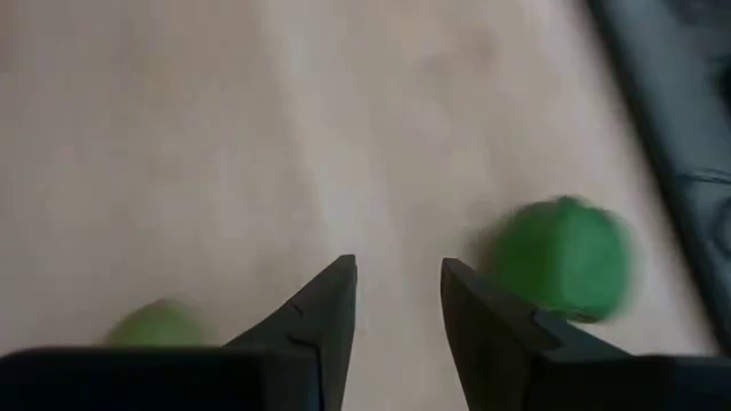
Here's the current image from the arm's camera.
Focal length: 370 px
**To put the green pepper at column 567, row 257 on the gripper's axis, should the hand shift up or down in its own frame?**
For pointing at the green pepper at column 567, row 257, the required vertical shift in the tool frame is down.

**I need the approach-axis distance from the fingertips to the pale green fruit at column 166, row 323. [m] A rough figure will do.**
Looks like 0.05 m.

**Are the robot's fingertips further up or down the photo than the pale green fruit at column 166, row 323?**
The robot's fingertips are further up in the photo.

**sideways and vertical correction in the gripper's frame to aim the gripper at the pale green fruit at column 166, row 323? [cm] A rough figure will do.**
To line the gripper up with the pale green fruit at column 166, row 323 in its own frame, it should move 11 cm left and 6 cm down.

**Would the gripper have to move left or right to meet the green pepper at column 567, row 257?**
The green pepper at column 567, row 257? right.

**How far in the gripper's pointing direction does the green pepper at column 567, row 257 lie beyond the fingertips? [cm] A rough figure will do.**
Still 9 cm.

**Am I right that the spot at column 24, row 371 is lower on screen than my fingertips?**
Yes.

